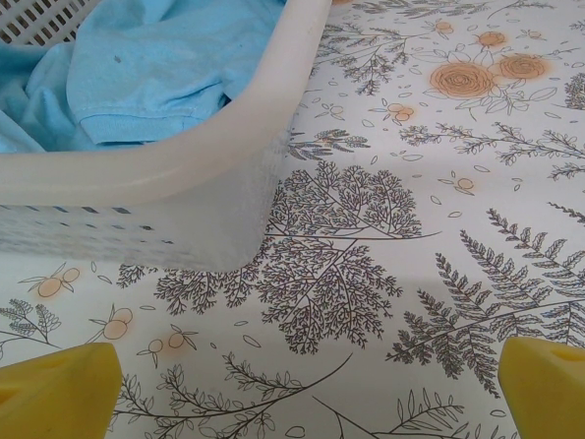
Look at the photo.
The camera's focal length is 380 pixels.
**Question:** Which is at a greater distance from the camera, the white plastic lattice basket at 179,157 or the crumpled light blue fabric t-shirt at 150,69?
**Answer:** The crumpled light blue fabric t-shirt

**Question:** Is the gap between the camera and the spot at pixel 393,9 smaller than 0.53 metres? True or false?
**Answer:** True

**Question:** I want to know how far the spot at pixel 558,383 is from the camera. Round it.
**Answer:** 0.07 metres

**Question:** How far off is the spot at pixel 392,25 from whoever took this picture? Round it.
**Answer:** 0.30 metres

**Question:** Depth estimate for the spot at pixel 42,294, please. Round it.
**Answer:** 0.19 metres

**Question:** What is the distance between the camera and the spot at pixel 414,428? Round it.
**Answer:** 0.13 metres

